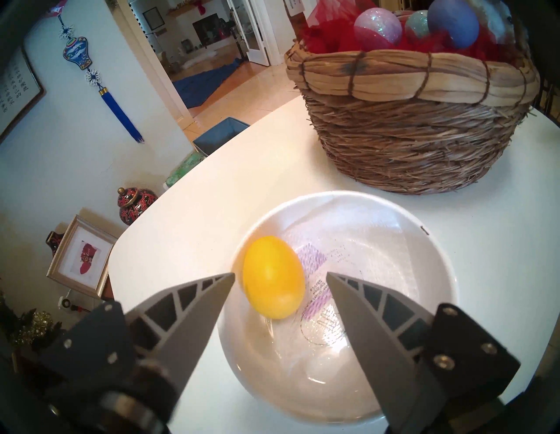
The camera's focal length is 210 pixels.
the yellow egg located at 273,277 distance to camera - 12.8 cm
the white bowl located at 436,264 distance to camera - 11.7 cm
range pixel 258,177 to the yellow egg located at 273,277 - 17.1 cm
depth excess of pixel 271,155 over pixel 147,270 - 5.6 cm
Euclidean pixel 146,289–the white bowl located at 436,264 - 26.6 cm
